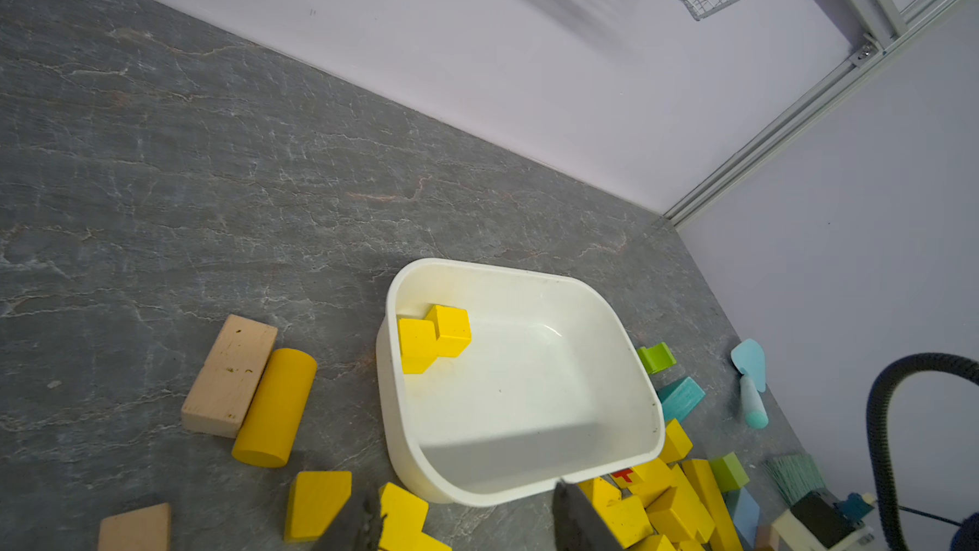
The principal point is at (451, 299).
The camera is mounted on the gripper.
> Vector, fingertips to the yellow cylinder, camera axes x right, y down, z forward, mm.
-106, 26, 105
